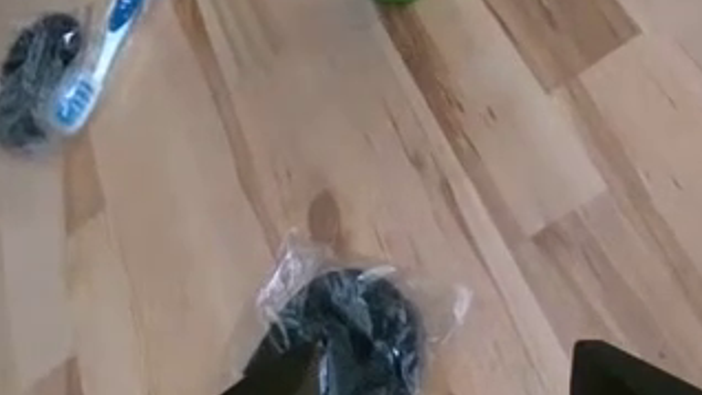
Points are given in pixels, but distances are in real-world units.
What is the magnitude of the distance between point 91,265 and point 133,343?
60 millimetres

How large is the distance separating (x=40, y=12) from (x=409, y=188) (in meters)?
0.338

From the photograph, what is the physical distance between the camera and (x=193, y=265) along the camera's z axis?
1.156 feet

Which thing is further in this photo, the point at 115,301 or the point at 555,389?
the point at 115,301

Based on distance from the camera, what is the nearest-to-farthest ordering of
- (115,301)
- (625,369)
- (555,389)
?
(625,369)
(555,389)
(115,301)

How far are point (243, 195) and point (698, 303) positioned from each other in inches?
8.30

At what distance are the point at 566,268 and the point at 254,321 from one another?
14.0cm

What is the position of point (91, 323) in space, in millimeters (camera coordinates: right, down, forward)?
(-134, 66, 374)

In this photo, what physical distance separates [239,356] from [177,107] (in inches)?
6.05

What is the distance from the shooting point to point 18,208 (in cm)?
44.4

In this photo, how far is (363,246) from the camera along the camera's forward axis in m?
0.306

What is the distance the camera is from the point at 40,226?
426 mm

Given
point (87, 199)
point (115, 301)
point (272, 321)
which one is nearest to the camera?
point (272, 321)

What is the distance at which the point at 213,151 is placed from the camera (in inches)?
14.76

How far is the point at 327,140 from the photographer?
0.339m

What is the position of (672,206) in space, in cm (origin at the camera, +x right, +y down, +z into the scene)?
(11.3, 0.3, 24.7)

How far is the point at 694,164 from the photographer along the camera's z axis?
248mm

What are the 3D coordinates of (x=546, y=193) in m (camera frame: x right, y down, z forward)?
(0.075, -0.001, 0.273)

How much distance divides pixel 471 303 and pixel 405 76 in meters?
0.114

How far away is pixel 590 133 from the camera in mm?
273

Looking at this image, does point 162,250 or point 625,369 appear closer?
point 625,369

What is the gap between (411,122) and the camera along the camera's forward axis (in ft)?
1.043

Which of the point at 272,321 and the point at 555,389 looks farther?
the point at 272,321
